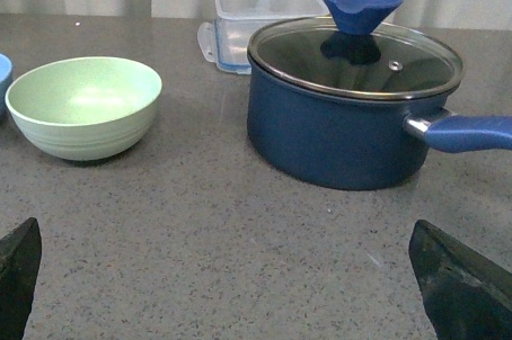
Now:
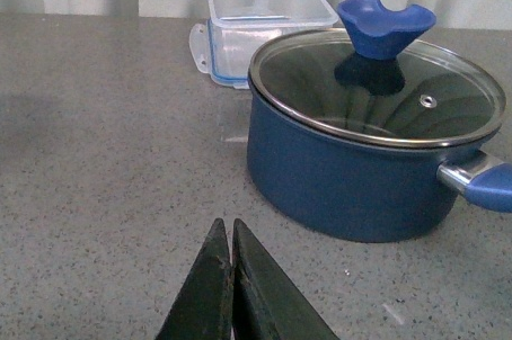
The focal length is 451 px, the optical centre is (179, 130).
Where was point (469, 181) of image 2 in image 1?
[428, 127]
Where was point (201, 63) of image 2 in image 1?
[208, 54]
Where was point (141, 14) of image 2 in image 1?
[154, 15]
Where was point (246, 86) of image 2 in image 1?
[247, 69]
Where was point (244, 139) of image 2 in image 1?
[244, 112]
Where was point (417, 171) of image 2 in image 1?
[387, 122]
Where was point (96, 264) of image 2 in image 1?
[118, 203]
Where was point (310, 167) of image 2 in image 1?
[298, 122]
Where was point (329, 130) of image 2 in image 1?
[315, 87]
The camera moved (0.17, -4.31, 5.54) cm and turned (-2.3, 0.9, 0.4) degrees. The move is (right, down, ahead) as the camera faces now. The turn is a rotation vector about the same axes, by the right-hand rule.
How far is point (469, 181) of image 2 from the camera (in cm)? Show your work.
Match in image 1: (428, 127)
Lens distortion: small
Corrected for the turn = (428, 127) rotated by (2.3, -0.9, -0.4) degrees = (419, 107)
Shift in y = 107 - 181 = -74 px
Pixels from centre = 107 - 130 = -23 px
Depth = (focal length · move down - pixels from centre · move ahead) / shift = (451 · (-4.31) - (-23) · 5.54) / (-74) = (-1943.81 - (-127.42)) / (-74) = -1816.39 / (-74) = 24.5 cm
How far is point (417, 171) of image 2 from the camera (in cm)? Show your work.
Match in image 1: (387, 122)
Lens distortion: small
Corrected for the turn = (387, 122) rotated by (2.3, -0.9, -0.4) degrees = (379, 103)
Shift in y = 103 - 171 = -68 px
Pixels from centre = 103 - 130 = -27 px
Depth = (focal length · move down - pixels from centre · move ahead) / shift = (451 · (-4.31) - (-27) · 5.54) / (-68) = (-1943.81 - (-149.58)) / (-68) = -1794.23 / (-68) = 26.4 cm
